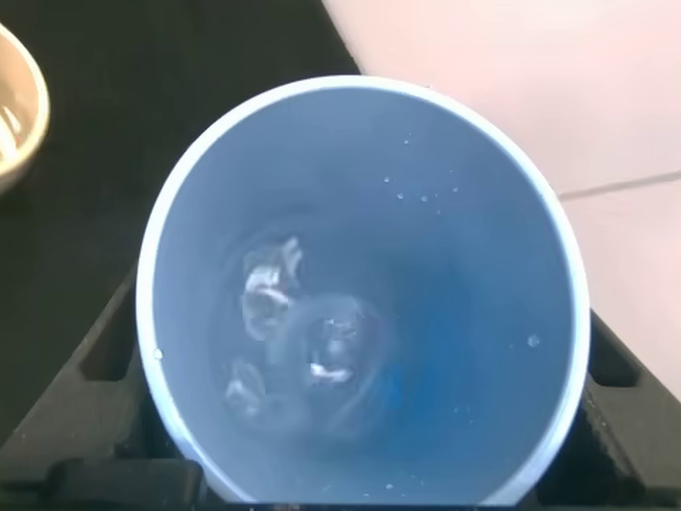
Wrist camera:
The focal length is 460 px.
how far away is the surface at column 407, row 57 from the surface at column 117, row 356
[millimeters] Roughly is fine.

Approx. 428 mm.

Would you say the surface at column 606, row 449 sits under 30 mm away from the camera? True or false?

False.

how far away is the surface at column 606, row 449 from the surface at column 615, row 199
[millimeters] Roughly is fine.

Approx. 396 mm.

